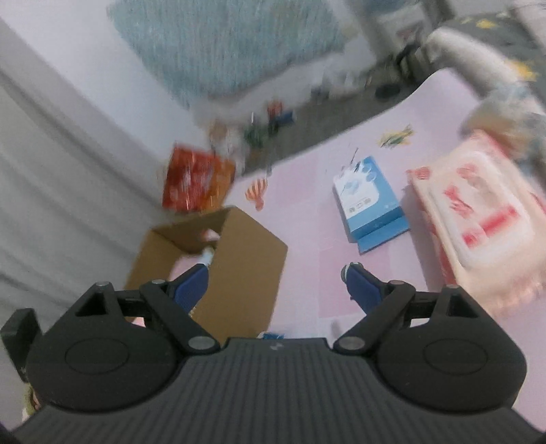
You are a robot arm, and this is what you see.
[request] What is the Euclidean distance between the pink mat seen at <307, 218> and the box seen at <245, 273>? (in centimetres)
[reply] 15.5
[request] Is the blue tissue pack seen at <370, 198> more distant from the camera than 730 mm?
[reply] No
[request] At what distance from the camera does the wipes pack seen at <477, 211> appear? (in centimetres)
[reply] 19.4
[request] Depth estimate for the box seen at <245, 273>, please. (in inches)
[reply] 13.8
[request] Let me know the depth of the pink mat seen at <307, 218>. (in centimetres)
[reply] 44.5
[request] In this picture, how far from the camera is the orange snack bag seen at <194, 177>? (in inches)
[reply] 60.5
